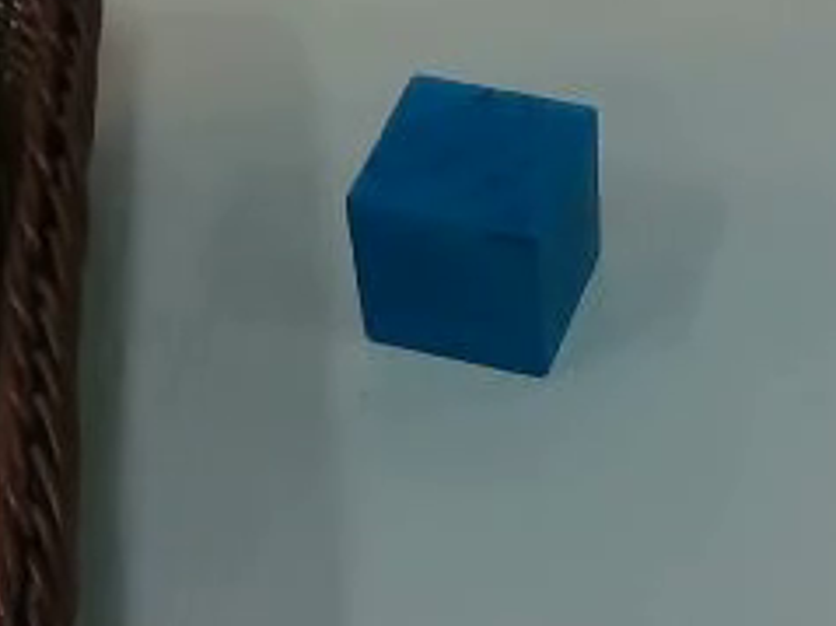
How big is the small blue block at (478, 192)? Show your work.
Physical size ~ 6.5 cm
Opposite edges: (448, 355), (497, 94)
Size in pixels = sqrt((497 - 448)**2 + (355 - 94)**2) = 266 px
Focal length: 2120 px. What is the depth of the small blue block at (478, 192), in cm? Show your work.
Distance = focal length * physical size / size in pixels = 2120 * 6.5 / 266 = 51.8 cm
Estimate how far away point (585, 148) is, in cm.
51.3
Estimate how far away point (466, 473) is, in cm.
51.2
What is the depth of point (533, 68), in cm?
61.2
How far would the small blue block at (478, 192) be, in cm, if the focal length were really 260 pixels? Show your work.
Distance = focal length * physical size / size in pixels = 260 * 6.5 / 266 = 6.4 cm
